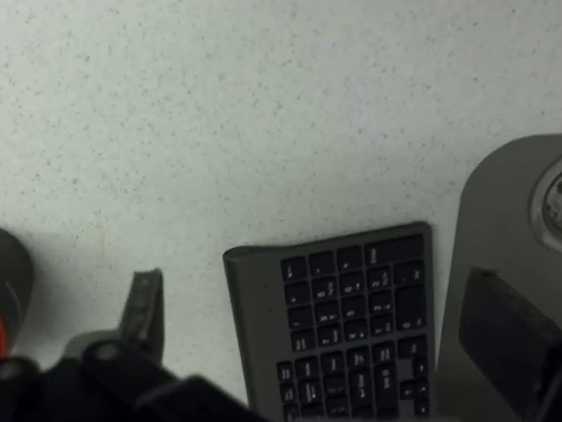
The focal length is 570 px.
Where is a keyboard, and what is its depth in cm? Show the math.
Position in the image: (330, 296)
Opposite edges: (237, 331), (432, 319)
Apparent size = sqrt((432 - 237)**2 + (331 - 319)**2) = 195 px
Physical size ~ 13.7 cm
Distance from the camera = focal length * physical size / apparent size = 570 * 13.7 / 195 = 40.0 cm
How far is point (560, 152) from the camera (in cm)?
35.4
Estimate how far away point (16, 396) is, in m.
0.101
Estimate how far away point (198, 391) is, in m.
0.096
